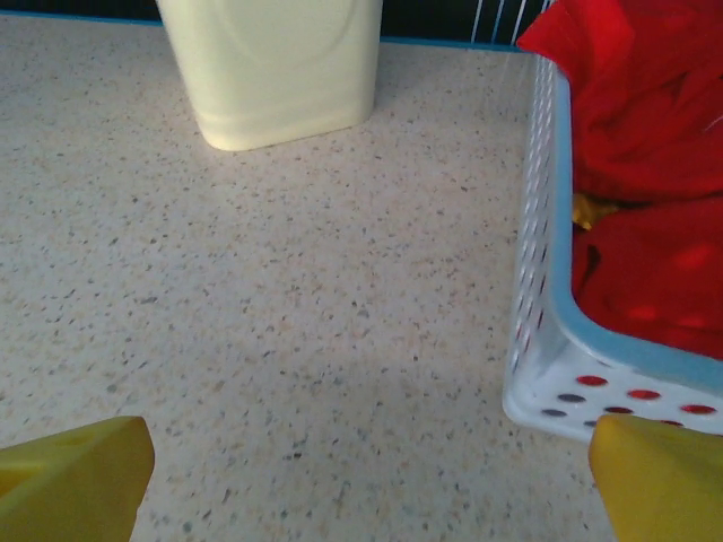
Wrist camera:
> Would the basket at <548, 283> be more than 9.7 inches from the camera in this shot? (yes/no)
no
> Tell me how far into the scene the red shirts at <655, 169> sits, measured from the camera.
6.6 inches
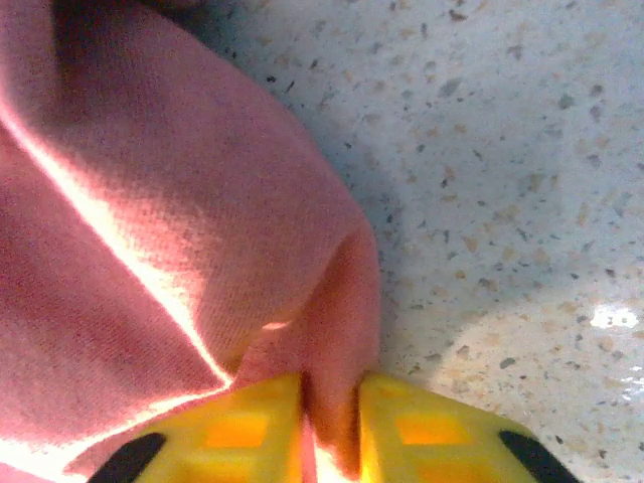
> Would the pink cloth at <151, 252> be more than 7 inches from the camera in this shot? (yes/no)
no
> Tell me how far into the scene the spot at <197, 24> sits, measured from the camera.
3.6 inches
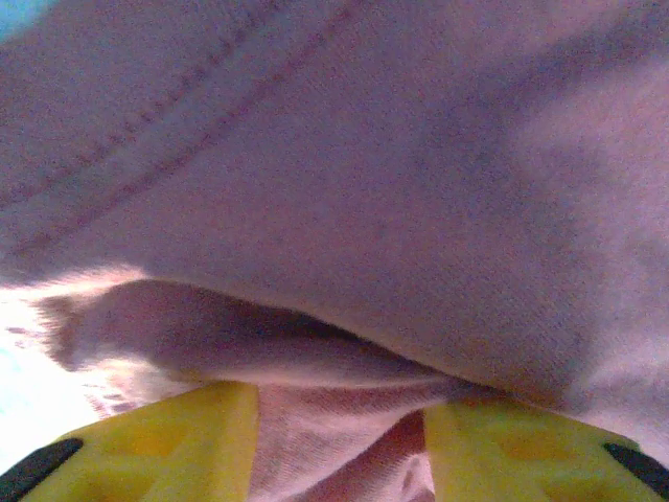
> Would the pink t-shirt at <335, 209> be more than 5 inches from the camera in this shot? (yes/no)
no
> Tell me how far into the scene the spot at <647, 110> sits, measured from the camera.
2.7 inches
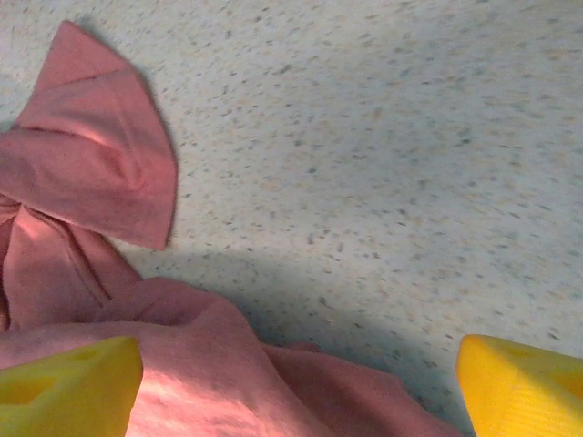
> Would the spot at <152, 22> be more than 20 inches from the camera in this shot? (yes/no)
no
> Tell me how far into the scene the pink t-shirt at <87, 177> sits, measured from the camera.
8.8 inches
